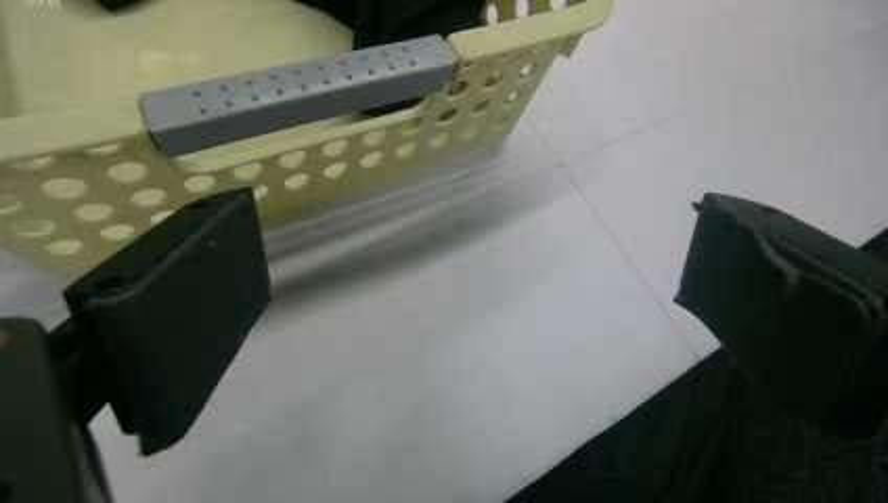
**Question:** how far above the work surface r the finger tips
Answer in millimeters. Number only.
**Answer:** 77

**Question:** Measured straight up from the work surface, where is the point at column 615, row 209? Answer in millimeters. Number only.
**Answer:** 0

